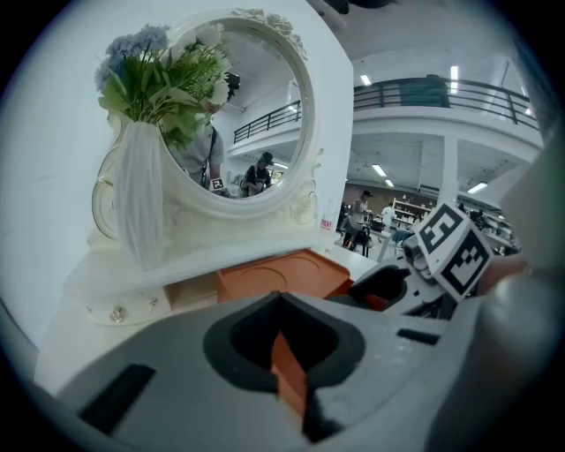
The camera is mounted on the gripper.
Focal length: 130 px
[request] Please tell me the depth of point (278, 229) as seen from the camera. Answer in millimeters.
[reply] 442mm.
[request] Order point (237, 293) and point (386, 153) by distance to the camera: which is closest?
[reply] Point (237, 293).
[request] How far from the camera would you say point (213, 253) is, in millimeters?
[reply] 244mm.
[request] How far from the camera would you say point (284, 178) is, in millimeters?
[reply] 432mm.
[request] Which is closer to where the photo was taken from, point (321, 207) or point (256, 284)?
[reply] Point (256, 284).
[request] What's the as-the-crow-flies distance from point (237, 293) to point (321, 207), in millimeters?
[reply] 488mm.
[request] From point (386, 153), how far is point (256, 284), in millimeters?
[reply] 4205mm.
